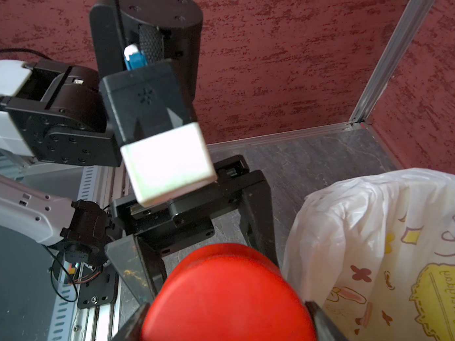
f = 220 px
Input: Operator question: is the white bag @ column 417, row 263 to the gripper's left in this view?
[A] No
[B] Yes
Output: [A]
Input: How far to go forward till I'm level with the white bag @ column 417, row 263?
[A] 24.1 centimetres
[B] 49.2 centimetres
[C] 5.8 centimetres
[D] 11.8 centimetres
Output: [D]
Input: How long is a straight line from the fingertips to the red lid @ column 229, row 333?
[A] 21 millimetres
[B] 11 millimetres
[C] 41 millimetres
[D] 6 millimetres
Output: [A]
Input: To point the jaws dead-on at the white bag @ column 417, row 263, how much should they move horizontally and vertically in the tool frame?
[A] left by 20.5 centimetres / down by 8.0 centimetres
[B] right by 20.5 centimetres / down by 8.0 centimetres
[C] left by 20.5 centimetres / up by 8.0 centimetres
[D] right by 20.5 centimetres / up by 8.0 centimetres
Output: [B]
